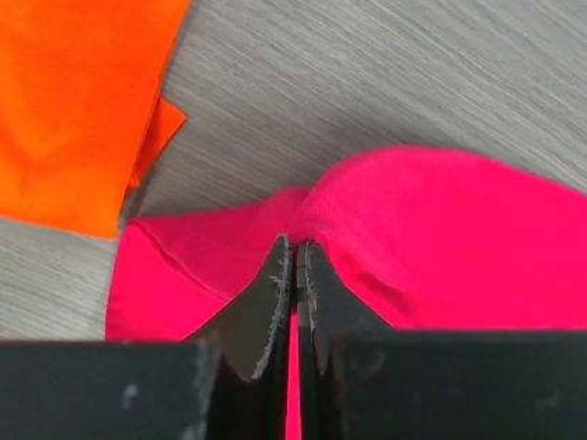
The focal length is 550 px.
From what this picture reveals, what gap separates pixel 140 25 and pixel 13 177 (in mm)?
104

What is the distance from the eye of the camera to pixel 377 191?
34.1 cm

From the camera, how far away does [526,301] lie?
0.389 m

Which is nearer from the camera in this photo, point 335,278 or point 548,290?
point 335,278

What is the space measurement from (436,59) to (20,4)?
0.827 feet

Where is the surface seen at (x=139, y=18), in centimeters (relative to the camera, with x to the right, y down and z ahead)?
(-8.4, -10.9, 29.4)

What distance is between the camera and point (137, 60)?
0.300 m

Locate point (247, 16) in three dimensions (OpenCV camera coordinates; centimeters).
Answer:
(-2.8, -12.5, 33.1)

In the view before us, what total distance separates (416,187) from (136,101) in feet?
0.582

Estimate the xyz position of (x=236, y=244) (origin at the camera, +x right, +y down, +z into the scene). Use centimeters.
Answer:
(-3.4, 1.4, 33.0)

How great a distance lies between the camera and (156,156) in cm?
32.6

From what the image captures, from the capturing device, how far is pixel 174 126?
32.5 centimetres

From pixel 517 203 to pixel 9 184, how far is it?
31.3cm

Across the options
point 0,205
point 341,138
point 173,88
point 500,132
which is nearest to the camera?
point 0,205

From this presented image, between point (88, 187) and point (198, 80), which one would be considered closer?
point (88, 187)

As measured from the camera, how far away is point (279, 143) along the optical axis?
34.8cm

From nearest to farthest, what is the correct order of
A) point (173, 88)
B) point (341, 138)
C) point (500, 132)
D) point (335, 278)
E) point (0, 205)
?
point (335, 278), point (0, 205), point (173, 88), point (341, 138), point (500, 132)

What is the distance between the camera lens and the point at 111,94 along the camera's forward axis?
0.296m

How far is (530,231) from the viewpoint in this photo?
1.251ft

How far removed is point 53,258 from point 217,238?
0.314 ft

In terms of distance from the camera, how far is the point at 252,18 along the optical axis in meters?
0.332

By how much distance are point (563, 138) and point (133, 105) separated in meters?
0.304

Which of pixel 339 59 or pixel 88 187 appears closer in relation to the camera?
pixel 88 187
